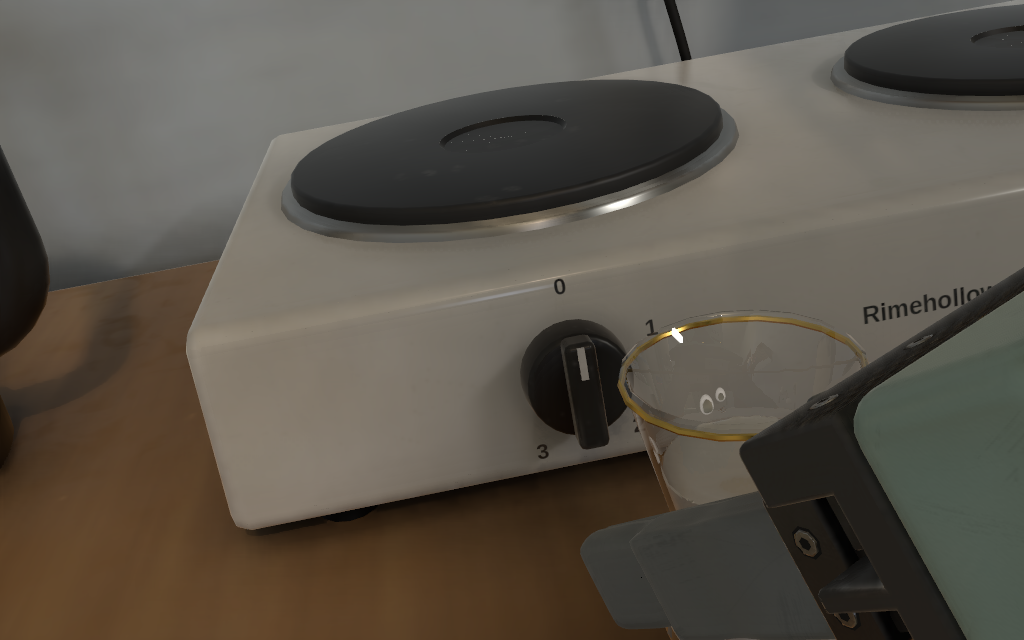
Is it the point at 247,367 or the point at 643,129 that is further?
the point at 643,129

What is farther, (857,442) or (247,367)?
(247,367)

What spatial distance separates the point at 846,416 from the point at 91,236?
1.917ft

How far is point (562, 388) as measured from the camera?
0.934ft

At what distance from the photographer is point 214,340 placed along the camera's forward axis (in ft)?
0.94

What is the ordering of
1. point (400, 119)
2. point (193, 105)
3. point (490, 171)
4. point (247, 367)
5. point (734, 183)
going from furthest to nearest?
1. point (193, 105)
2. point (400, 119)
3. point (490, 171)
4. point (734, 183)
5. point (247, 367)

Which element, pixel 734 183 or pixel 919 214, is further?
pixel 734 183

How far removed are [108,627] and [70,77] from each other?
0.39 m

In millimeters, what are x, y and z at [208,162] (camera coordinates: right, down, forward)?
(-188, -97, 598)

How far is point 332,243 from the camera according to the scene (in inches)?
13.44

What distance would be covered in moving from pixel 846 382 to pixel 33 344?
0.47m

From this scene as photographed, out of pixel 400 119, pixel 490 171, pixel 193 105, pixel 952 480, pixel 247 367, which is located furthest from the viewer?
pixel 193 105

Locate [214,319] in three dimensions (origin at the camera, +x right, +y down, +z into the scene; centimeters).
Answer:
(-9.1, 0.0, 29.5)

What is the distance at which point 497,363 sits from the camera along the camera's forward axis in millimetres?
297

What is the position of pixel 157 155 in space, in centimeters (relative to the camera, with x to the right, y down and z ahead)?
(-21.7, -10.1, 59.2)

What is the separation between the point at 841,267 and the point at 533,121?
16.9cm

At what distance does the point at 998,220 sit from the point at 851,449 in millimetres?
224

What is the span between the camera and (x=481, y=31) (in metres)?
0.59

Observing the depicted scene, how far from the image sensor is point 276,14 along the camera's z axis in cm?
56.7

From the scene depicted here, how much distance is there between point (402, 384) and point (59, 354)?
10.66 inches

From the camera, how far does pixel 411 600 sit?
278mm

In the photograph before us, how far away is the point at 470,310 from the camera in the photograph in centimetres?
29.2

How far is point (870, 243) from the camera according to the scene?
0.30 m
